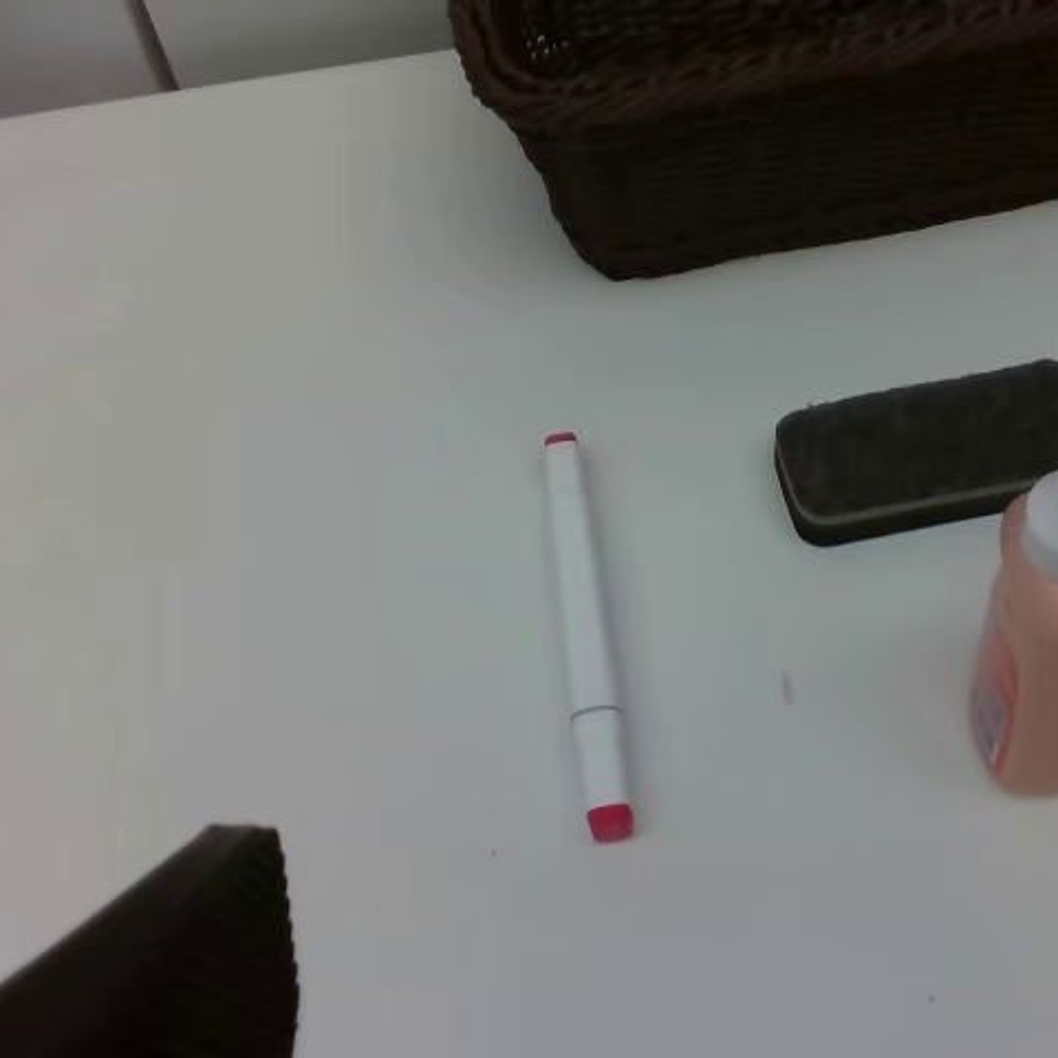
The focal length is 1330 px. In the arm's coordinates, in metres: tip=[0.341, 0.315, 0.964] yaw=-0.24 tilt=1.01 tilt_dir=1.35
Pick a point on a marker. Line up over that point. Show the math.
Marker: at (585, 640)
Going straight down, the gripper lands: below the image
Offset right in the image ≈ -0.036 m
Offset up in the image ≈ 0.164 m
Image right, in the arm's axes = (cos(yaw), sin(yaw)) = (cos(-0.24), sin(-0.24)) = (0.971, -0.238)
Image up, in the arm's axes = (-sin(yaw), cos(yaw)) = (0.238, 0.971)
Move = offset right * image right + offset up * image up = -0.036 * (0.971, -0.238) + 0.164 * (0.238, 0.971) = (0.004, 0.168) m
Goal = tip + move = (0.341, 0.315) + (0.004, 0.168) = (0.345, 0.483) m
Distance to move = sqrt(0.004^2 + 0.168^2) = 0.168 m
Lined up already (within 0.02 m)? 0.168 >= 0.02, so no
